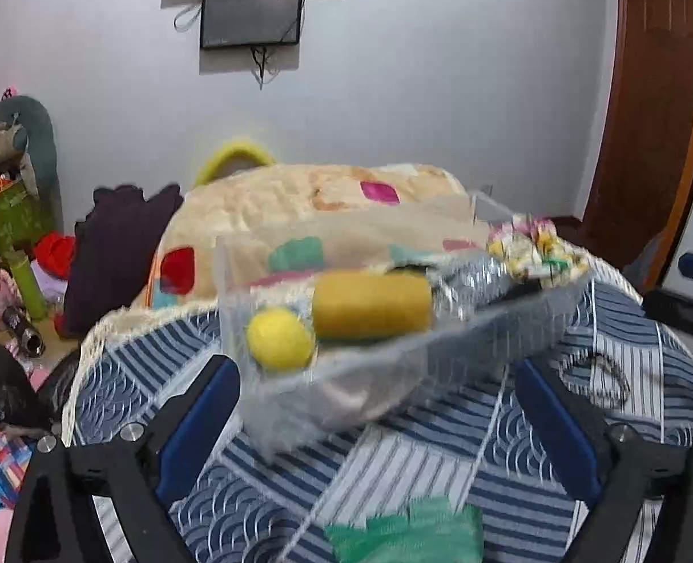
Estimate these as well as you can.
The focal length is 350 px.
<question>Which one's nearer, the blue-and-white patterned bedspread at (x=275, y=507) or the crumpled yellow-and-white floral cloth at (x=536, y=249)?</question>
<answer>That would be the blue-and-white patterned bedspread.</answer>
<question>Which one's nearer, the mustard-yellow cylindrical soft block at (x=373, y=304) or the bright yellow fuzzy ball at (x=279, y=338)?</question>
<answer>That would be the mustard-yellow cylindrical soft block.</answer>
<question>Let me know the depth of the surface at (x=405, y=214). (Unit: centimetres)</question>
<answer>Its depth is about 32.6 centimetres.</answer>
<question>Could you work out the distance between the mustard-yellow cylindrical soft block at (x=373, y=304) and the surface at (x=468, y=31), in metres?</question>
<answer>It comes to 1.723 metres.</answer>
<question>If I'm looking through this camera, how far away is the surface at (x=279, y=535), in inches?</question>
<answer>6.2 inches.</answer>
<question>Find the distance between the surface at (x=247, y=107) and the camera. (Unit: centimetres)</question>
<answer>Around 129.5 centimetres.</answer>
